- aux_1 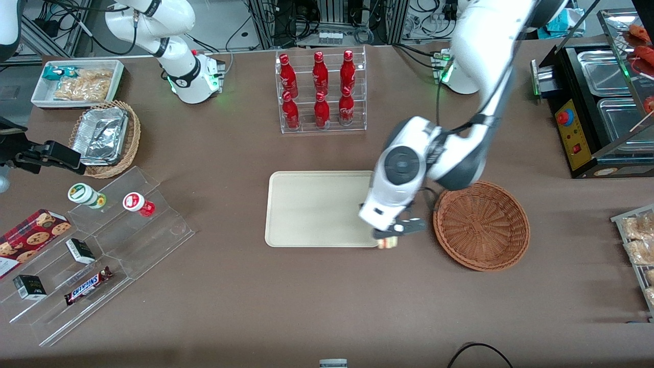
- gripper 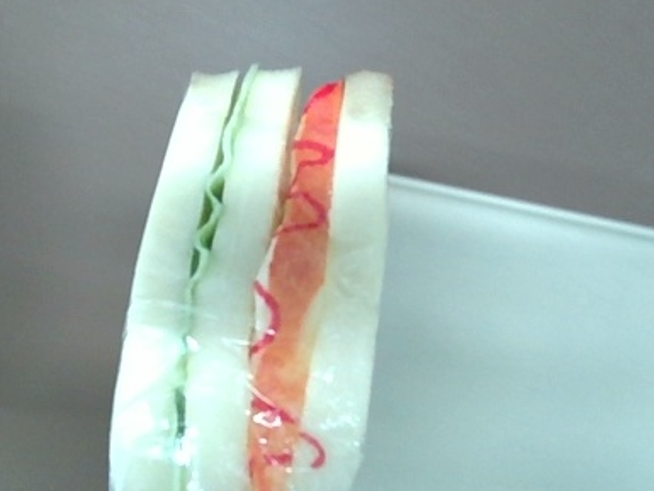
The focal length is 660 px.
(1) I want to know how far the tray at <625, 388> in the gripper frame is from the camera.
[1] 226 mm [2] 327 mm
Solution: 2
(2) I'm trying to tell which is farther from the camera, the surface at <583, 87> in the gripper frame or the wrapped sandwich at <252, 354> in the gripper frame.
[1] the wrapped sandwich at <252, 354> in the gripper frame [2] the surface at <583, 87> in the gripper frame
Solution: 2
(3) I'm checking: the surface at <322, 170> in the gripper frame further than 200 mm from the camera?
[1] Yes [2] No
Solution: 2
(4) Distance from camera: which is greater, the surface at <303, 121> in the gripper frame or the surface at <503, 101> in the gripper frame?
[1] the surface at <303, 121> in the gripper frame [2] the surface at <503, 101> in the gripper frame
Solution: 2
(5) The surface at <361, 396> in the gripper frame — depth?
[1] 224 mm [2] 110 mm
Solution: 2
